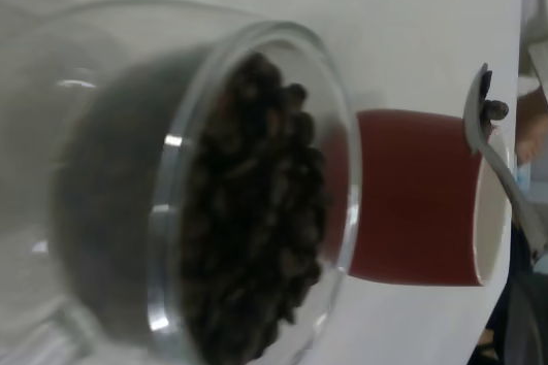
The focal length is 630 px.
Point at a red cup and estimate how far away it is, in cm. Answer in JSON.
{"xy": [433, 201], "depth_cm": 28.4}
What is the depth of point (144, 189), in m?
0.127
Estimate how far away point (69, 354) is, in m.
0.196
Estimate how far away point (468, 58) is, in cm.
60.2
